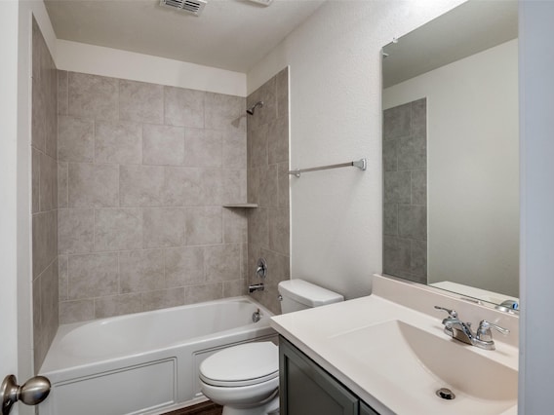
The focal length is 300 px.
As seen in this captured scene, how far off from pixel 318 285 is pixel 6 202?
5.16ft

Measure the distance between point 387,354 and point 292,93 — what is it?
1.66 meters

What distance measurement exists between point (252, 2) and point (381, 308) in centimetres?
179

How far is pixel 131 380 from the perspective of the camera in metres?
1.80

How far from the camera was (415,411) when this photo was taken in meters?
0.66

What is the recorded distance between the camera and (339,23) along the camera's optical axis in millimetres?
1648

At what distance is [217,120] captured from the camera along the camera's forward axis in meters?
2.71

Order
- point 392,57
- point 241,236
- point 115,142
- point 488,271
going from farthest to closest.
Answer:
point 241,236, point 115,142, point 392,57, point 488,271

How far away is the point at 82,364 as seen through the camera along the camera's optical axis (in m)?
1.68

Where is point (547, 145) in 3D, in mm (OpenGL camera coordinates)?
(260, 60, -301)

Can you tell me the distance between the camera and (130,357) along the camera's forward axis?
1781 mm

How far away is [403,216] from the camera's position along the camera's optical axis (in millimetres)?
1350

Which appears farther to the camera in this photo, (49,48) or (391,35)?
(49,48)

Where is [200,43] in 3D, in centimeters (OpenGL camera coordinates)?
(-57, 122, -225)

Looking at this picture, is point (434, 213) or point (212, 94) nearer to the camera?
point (434, 213)

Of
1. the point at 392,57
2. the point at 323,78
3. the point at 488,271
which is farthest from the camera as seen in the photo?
the point at 323,78

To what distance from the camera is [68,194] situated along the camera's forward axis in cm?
219

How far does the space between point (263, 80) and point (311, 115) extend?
0.84m

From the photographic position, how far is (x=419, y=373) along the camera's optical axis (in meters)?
1.03

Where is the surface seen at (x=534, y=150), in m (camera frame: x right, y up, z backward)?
(0.26, 0.06, -0.31)

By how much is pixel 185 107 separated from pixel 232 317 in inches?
73.2

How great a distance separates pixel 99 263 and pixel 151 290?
1.48 feet

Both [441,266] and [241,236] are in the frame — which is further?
[241,236]
